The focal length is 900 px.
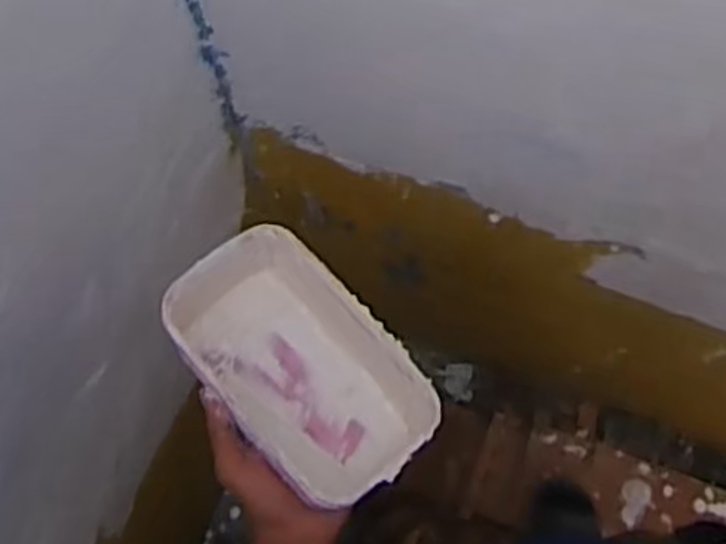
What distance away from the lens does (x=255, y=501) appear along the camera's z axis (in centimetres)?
60.8

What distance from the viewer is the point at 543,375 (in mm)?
1447

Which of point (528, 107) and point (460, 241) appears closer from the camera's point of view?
point (528, 107)

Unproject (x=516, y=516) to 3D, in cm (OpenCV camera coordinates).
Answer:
(26.7, 42.5, 156.8)

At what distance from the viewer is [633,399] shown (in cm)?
139.9

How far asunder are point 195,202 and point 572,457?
875 millimetres

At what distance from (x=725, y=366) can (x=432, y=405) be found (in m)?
0.739

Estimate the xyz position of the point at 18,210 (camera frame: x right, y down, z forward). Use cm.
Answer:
(-23.4, -4.2, 60.5)

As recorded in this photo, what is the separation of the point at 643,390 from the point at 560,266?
0.268 meters

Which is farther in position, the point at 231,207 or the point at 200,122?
the point at 231,207

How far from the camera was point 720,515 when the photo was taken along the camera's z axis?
156.0 cm

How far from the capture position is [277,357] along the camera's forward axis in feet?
2.161

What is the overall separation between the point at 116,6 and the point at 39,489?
446 mm

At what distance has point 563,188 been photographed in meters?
0.866

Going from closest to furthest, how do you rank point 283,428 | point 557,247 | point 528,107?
point 283,428 < point 528,107 < point 557,247

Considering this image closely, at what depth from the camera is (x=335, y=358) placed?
0.661 metres

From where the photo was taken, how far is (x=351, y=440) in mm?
646

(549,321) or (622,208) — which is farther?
(549,321)

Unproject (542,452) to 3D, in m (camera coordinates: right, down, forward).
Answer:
(0.310, 0.313, 1.564)

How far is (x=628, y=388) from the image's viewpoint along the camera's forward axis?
136.6cm

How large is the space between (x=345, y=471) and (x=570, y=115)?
1.151 ft

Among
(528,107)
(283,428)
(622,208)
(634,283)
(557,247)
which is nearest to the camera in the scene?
(283,428)

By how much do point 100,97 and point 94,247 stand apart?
139 mm
